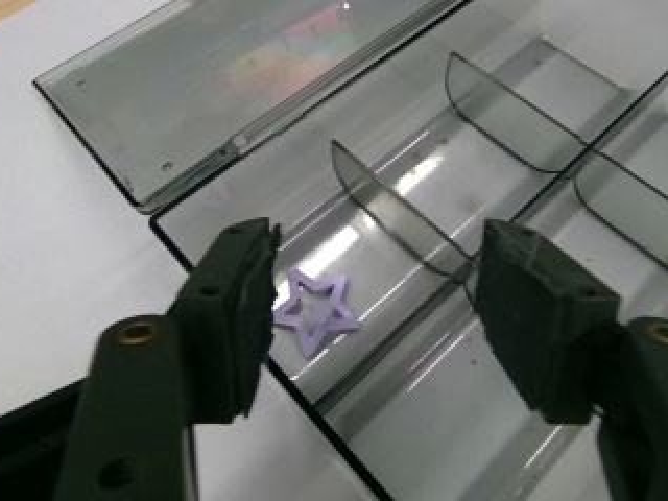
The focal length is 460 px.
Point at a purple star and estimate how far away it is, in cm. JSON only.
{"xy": [339, 322], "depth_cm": 14.7}
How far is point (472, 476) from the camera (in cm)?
12.8
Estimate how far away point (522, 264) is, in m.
0.084
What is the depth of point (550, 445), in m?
0.131
